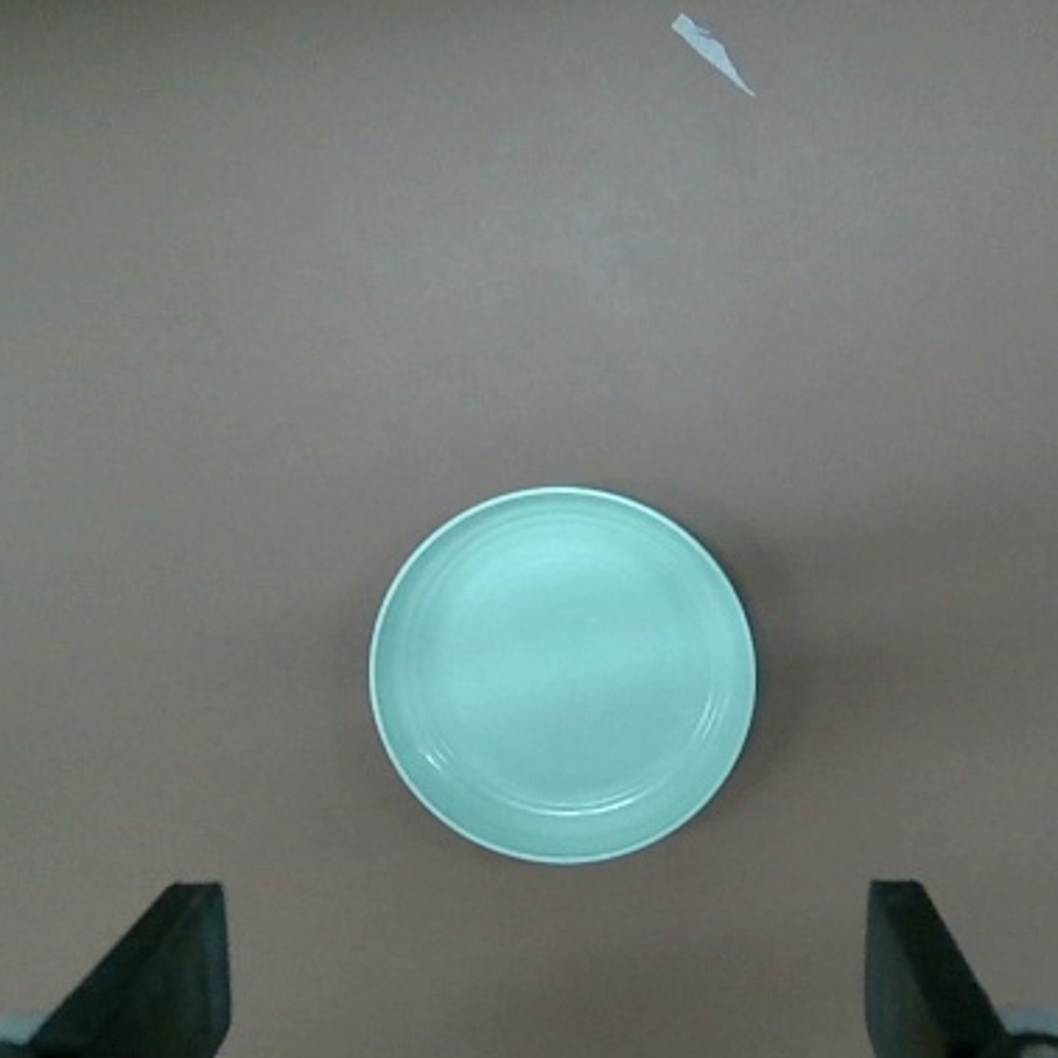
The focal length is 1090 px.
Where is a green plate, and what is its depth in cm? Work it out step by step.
Position in the image: (563, 639)
Opposite edges: (370, 674), (754, 674)
Apparent size = 754 − 370 = 384 px
Real size ≈ 19.8 cm
Distance from the camera = focal length × real size / apparent size = 1090 × 19.8 / 384 = 56.2 cm
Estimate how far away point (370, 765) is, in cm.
58.9
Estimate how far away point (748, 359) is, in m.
0.558
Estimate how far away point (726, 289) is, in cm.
55.5
